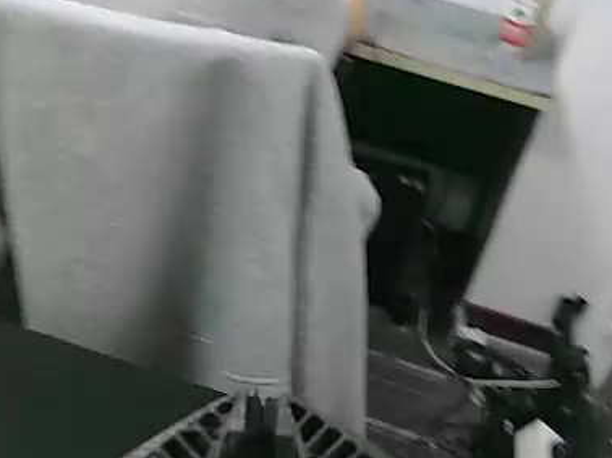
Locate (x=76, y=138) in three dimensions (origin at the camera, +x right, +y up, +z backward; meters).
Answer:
(-0.207, 0.081, -0.676)

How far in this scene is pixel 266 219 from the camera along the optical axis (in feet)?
2.33

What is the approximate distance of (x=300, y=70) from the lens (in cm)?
66.9

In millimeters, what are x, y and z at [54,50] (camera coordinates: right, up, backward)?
(-213, 150, -639)

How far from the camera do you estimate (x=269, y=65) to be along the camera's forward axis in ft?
2.17

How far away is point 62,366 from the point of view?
56.8 cm

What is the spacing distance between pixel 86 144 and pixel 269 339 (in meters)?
0.26

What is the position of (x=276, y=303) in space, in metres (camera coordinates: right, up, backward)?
(-0.030, -0.076, -0.741)

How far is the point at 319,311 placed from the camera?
0.77 metres

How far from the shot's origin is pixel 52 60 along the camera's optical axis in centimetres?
64.4

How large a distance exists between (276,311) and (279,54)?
25.2 cm

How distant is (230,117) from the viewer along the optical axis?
0.69 meters

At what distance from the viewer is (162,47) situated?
645 millimetres

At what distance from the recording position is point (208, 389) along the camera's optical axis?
575 millimetres

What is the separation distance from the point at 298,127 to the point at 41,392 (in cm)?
32.4

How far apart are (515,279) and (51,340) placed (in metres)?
1.57

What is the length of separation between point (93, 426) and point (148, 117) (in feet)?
0.93
